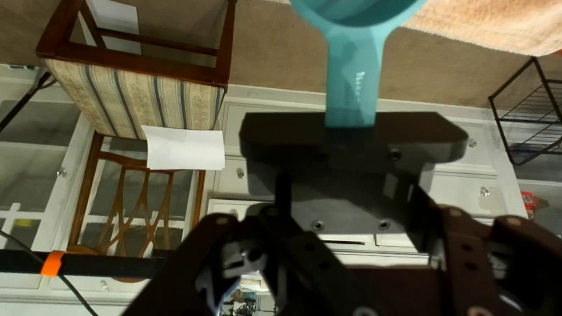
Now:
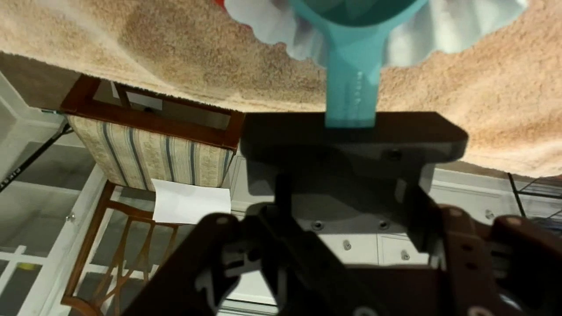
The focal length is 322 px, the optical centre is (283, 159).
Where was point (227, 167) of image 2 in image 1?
[219, 107]
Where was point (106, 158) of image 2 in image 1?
[92, 105]
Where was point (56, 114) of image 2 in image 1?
[28, 69]
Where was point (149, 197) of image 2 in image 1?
[141, 145]
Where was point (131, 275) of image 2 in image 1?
[132, 222]
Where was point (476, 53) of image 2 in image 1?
out of view
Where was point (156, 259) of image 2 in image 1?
[155, 205]
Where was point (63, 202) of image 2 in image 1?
[50, 160]
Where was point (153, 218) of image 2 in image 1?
[148, 166]
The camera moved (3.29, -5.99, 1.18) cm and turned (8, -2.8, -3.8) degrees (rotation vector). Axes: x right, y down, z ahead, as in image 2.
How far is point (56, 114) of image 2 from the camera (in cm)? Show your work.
Same point in image 1: (28, 69)
Lens distortion: small
Without the rotation = (28, 69) rotated by (-8, 2.8, 3.8) degrees = (65, 103)
Shift in y = 103 − 114 = -11 px
Pixels from centre = 103 − 159 = -56 px
Depth = (focal length × move down − pixels from centre × move ahead) / shift = (322 × (-5.99) − (-56) × 1.18) / (-11) = (-1928.78 − (-66.08)) / (-11) = -1862.7 / (-11) = 169.3 cm
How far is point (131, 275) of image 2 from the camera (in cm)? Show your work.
Same point in image 1: (132, 222)
Lens distortion: small
Without the rotation = (132, 222) rotated by (-8, 2.8, 3.8) degrees = (140, 258)
Shift in y = 258 − 275 = -17 px
Pixels from centre = 258 − 159 = 99 px
Depth = (focal length × move down − pixels from centre × move ahead) / shift = (322 × (-5.99) − 99 × 1.18) / (-17) = (-1928.78 − 116.82) / (-17) = -2045.6 / (-17) = 120.3 cm
